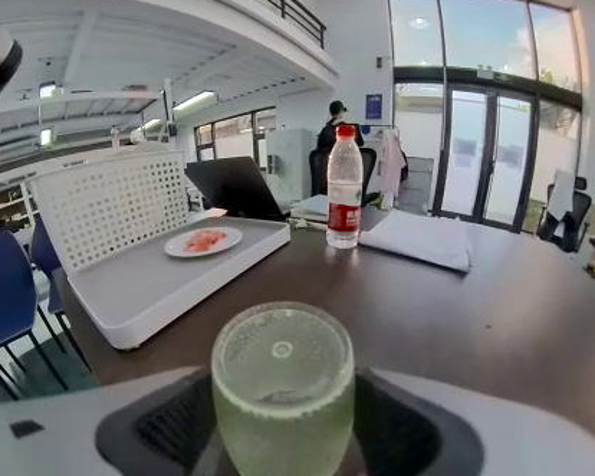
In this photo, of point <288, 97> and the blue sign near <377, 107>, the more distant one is point <288, 97>.
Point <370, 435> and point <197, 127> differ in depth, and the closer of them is point <370, 435>.
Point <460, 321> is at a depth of 21.6 cm.
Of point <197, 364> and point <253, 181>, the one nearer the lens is point <197, 364>.
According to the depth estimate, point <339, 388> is 6.7 cm from the camera.
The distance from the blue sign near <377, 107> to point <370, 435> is 420.0 cm.
